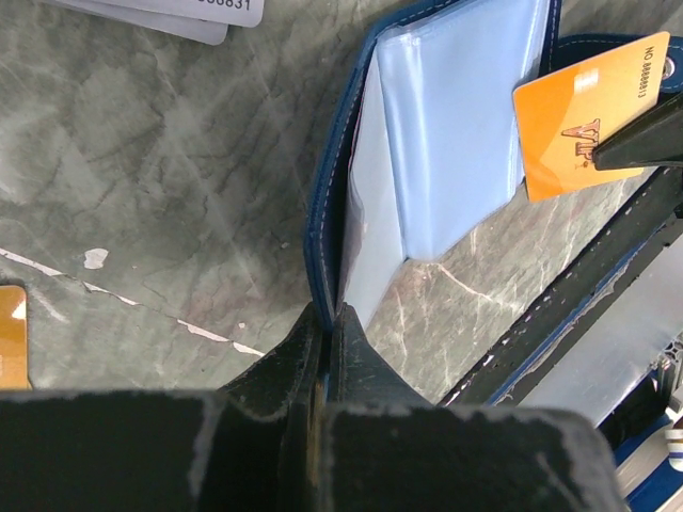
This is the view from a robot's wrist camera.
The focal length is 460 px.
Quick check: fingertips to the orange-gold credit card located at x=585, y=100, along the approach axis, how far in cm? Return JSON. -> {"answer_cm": 8.3}
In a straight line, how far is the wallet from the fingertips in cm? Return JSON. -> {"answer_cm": 6.1}
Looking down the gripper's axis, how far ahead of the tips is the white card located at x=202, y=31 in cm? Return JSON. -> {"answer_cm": 3.1}
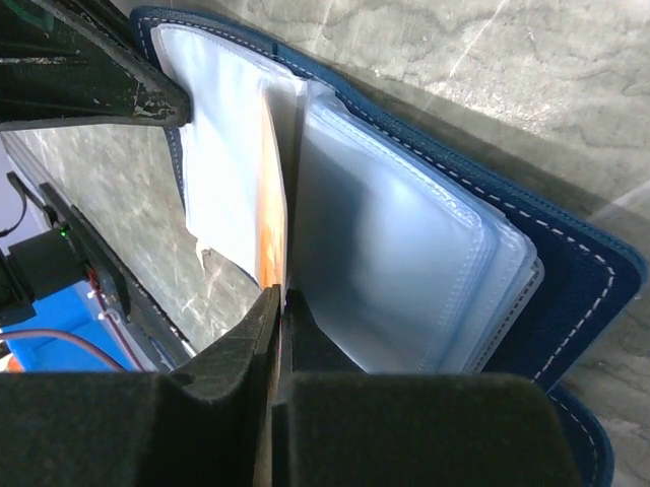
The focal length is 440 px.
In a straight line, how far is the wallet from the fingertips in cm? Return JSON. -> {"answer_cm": 6.5}
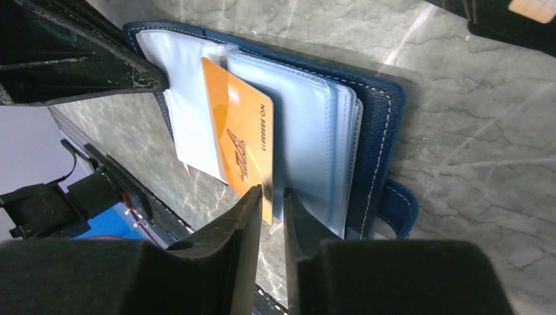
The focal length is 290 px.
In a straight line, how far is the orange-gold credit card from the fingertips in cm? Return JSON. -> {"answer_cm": 4.7}
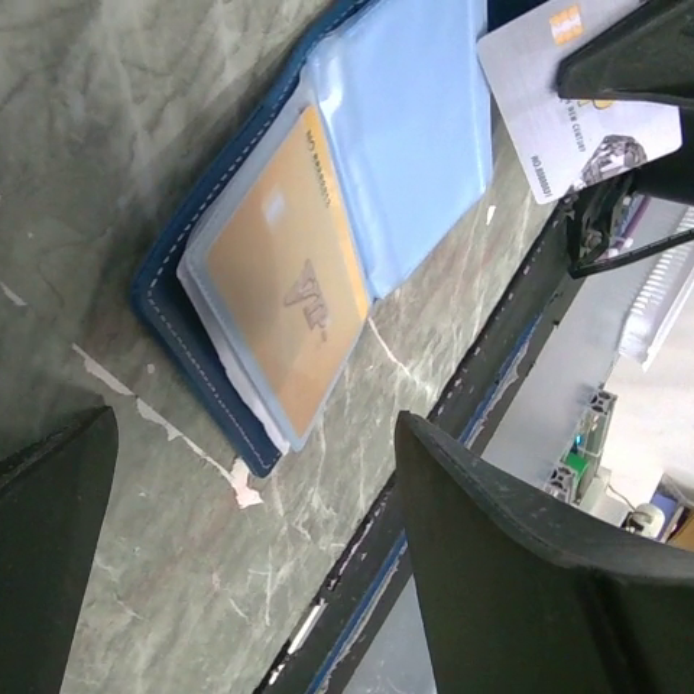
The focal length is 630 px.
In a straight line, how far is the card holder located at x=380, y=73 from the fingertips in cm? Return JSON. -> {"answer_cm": 10.2}
